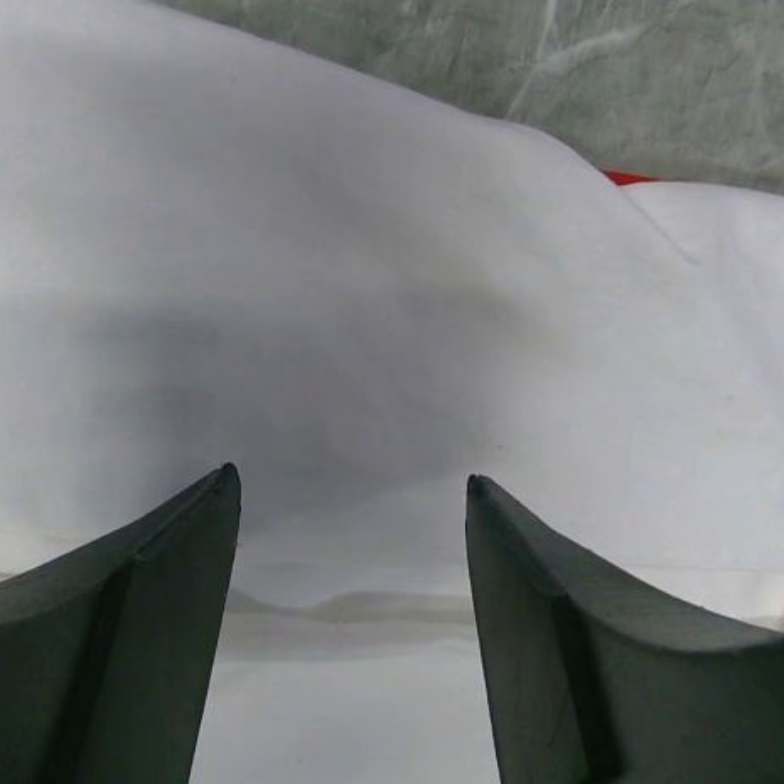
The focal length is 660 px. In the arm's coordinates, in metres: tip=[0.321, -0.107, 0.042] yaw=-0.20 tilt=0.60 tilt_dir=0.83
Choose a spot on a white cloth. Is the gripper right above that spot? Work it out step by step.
White cloth: at (155, 245)
Going straight down, the gripper lands at: (322, 442)
Gap right in the picture ≈ -0.036 m
Gap up in the picture ≈ 0.052 m
Picture right, in the arm's axes = (cos(yaw), sin(yaw)) = (cos(-0.20), sin(-0.20)) = (0.980, -0.199)
Picture up, in the arm's axes = (-sin(yaw), cos(yaw)) = (0.199, 0.980)
Move = gap right × picture right + gap up × picture up = -0.036 × (0.980, -0.199) + 0.052 × (0.199, 0.980) = (-0.025, 0.058) m
Target = tip + move = (0.321, -0.107) + (-0.025, 0.058) = (0.296, -0.049) m
Length of the move = √((-0.025)² + 0.058²) = 0.063 m
Lined up (within 0.02 m)? 0.063 ≥ 0.02, so no
